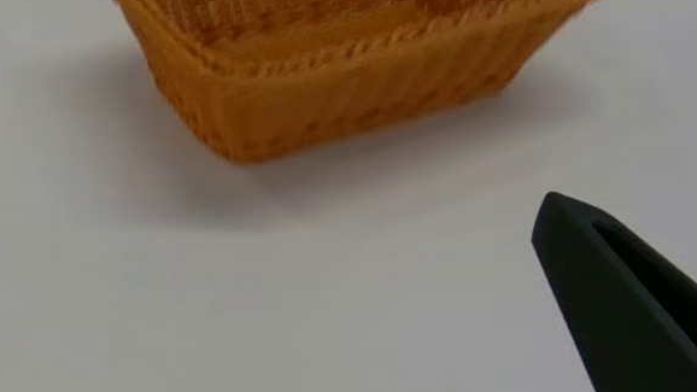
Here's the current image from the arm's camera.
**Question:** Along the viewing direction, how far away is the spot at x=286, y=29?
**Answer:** 608 mm

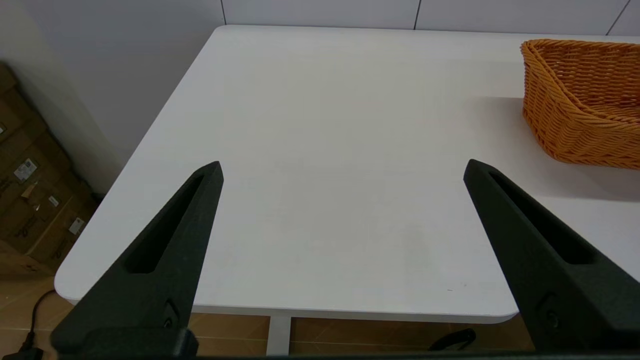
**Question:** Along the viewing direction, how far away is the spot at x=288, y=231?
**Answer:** 327 mm

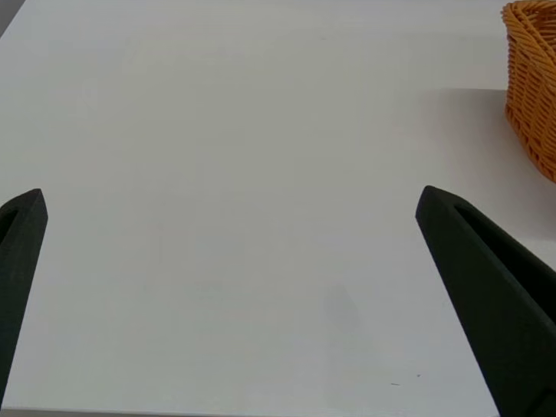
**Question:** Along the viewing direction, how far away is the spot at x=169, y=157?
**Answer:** 417 mm

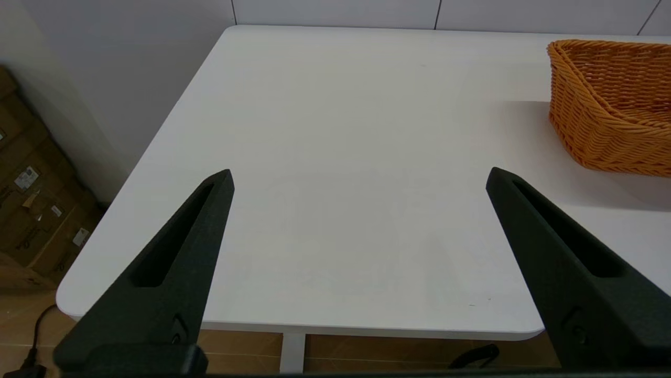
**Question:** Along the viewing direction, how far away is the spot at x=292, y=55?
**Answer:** 587 mm

